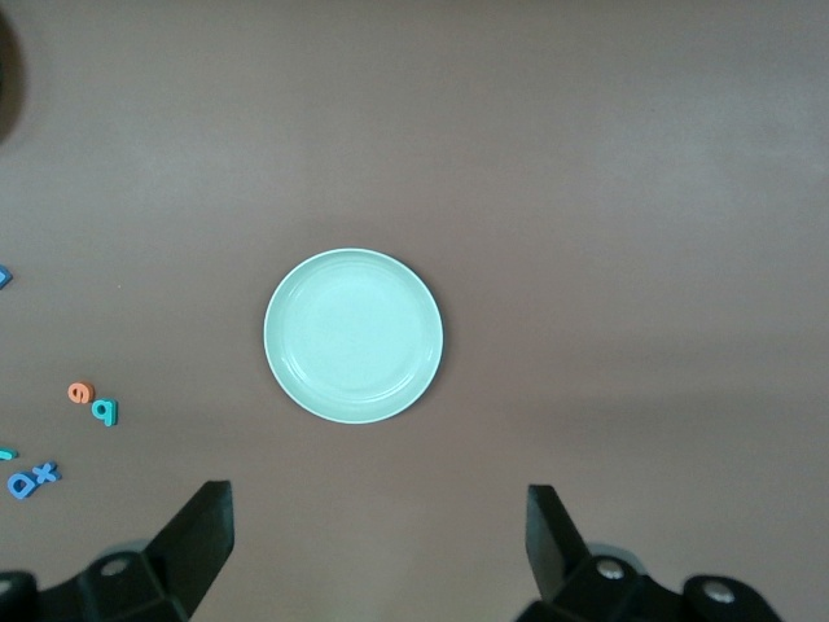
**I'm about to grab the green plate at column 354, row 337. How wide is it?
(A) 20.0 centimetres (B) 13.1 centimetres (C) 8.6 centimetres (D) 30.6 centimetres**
(A) 20.0 centimetres

